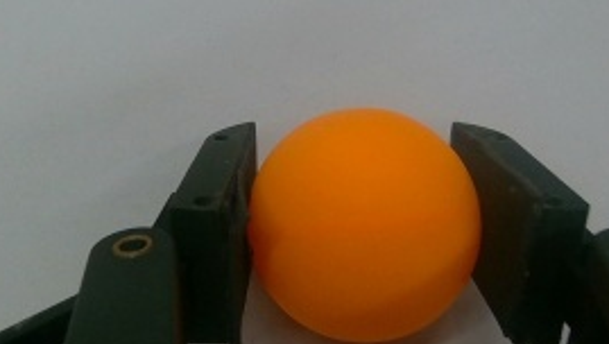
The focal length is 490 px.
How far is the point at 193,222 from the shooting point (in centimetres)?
7.2

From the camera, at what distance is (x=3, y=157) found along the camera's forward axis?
11.9 centimetres

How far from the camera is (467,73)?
0.423 feet

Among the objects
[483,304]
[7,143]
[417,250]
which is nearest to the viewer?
[417,250]

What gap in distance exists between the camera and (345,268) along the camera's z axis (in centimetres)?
7.2

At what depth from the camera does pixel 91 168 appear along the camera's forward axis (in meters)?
0.117

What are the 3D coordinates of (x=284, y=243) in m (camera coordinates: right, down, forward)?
(-0.003, 0.011, 0.075)

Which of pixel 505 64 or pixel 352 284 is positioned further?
pixel 505 64

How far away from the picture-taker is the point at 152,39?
0.136 metres

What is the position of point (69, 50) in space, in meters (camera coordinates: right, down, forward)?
(-0.066, -0.034, 0.135)

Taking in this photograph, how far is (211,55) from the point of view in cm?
13.3

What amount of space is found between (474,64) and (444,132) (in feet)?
0.078

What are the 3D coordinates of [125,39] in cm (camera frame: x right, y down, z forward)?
(-5.0, -3.7, 13.6)

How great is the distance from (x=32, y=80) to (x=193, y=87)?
0.145ft

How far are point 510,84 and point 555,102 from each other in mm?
12

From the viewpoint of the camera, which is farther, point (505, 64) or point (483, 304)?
point (505, 64)

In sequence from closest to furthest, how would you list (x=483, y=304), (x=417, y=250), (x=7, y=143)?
(x=417, y=250) < (x=483, y=304) < (x=7, y=143)

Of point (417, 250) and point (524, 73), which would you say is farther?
point (524, 73)

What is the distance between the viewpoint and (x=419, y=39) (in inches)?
5.30

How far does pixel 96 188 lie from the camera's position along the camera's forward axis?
0.115 metres

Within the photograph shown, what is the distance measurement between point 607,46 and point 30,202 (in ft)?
0.504

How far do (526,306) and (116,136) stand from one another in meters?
0.097
